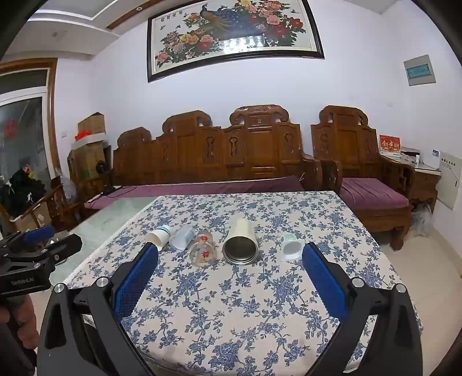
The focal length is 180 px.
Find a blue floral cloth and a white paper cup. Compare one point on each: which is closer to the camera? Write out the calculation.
Blue floral cloth: pixel (260, 318), depth ≈ 28.7 cm
White paper cup: pixel (159, 237), depth ≈ 51.0 cm
Depths: 28.7 < 51.0
Closer: blue floral cloth
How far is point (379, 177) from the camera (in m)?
1.191
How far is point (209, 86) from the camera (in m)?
1.454
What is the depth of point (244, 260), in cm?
44.9
